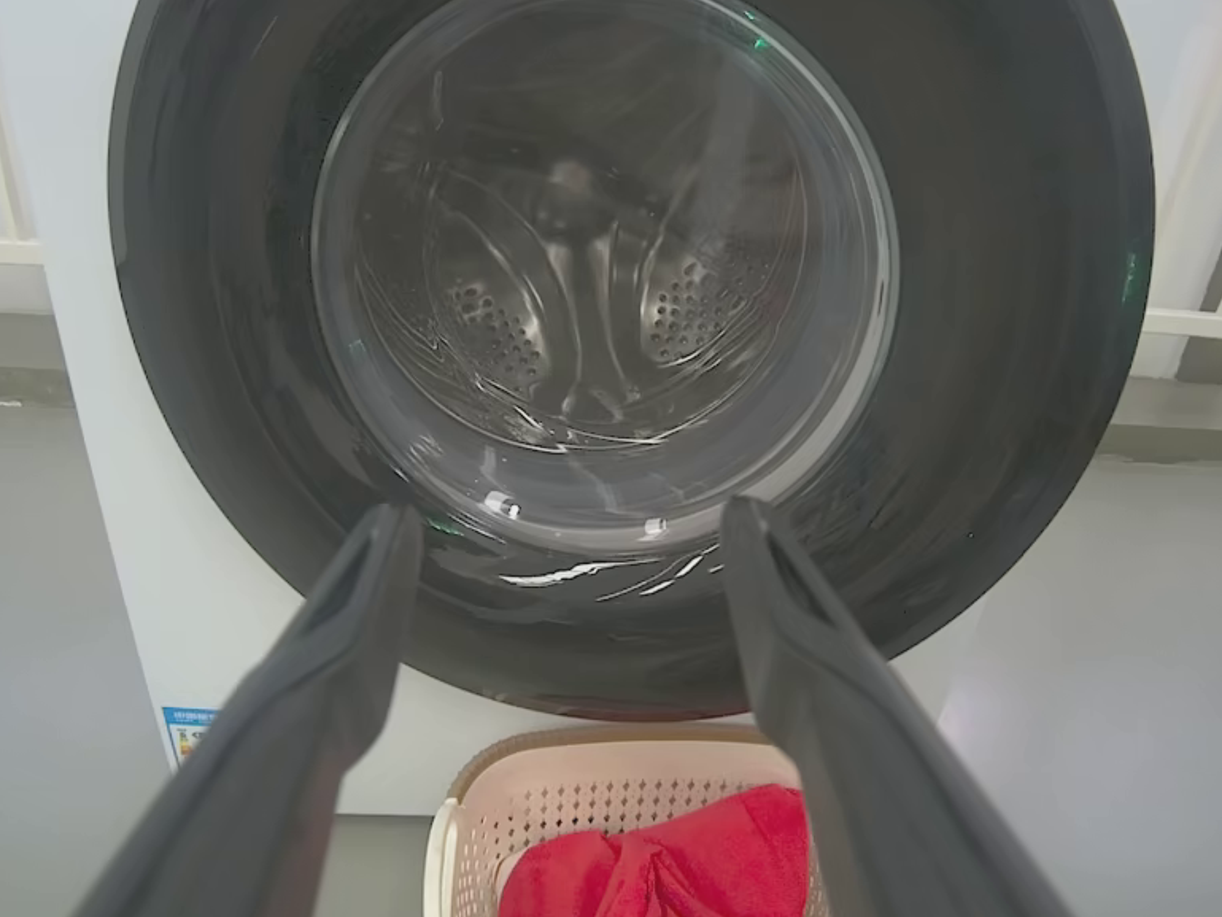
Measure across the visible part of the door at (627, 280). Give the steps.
True size ≈ 49.8 cm
Edge pixels: (119, 280), (1148, 280)
Apparent size = 1148 - 119 = 1029 px
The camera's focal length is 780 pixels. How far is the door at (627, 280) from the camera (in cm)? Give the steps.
Distance = focal length × true size / apparent size = 780 × 49.8 / 1029 = 37.7 cm
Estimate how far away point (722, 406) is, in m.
0.48
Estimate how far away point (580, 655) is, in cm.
47.8
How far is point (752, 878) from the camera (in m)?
0.47
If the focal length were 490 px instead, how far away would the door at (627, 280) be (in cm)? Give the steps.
Distance = focal length × true size / apparent size = 490 × 49.8 / 1029 = 23.7 cm
